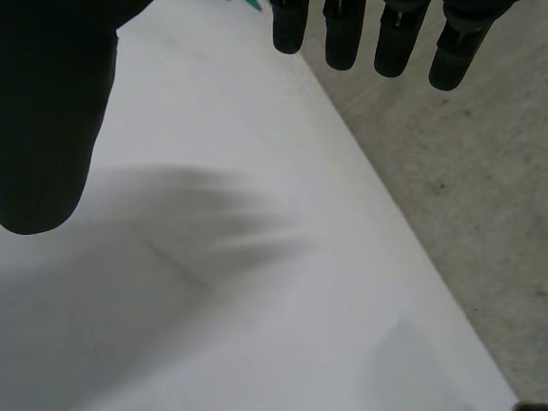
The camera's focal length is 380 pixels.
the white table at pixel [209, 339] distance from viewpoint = 185 mm.
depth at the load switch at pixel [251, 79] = Load switch not found.
